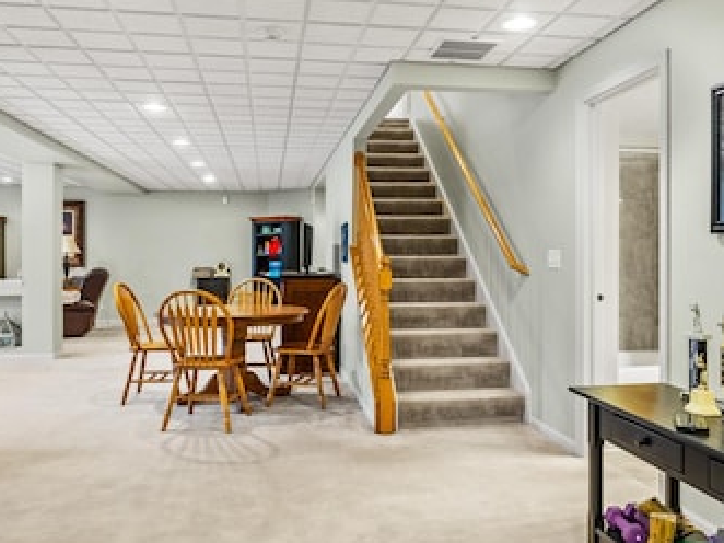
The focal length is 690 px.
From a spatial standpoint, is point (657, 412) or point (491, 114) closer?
point (657, 412)

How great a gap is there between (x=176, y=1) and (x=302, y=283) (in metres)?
3.43

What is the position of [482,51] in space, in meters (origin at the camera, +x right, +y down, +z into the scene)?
(0.70, -1.27, 4.00)

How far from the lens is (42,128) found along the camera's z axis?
21.0 feet

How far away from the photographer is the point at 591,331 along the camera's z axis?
4007 mm

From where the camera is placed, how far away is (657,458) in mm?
2125

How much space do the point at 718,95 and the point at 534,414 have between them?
2615mm

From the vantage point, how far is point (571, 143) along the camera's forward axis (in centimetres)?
409

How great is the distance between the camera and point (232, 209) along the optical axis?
12346 millimetres

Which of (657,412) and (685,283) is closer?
(657,412)

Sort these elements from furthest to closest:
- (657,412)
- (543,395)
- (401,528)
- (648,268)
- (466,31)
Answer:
(648,268) > (543,395) > (466,31) > (401,528) > (657,412)

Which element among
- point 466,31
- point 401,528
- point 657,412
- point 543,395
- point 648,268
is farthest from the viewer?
point 648,268

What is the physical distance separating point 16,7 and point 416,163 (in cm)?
511

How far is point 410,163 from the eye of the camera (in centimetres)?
794

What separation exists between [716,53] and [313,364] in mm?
4300

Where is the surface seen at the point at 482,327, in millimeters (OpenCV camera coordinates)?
(1003, 467, 5649)

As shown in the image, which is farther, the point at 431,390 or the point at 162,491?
the point at 431,390

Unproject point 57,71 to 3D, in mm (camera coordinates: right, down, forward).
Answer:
(-1940, -1276, 4453)

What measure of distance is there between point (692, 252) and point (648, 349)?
4983 mm

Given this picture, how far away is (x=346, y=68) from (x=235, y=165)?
460 cm

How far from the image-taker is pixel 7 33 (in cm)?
375

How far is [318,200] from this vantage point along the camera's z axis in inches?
473

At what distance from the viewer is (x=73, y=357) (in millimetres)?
8382
